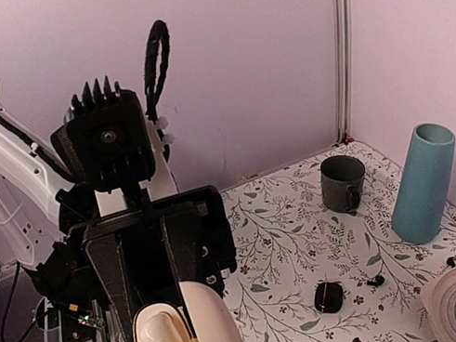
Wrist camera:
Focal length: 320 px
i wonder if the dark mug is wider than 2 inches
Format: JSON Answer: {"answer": true}
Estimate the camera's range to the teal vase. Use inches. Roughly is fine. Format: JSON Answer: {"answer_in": 19}
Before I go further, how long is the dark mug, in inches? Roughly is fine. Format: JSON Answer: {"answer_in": 5}
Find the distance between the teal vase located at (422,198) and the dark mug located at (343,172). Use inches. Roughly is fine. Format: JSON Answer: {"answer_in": 8}
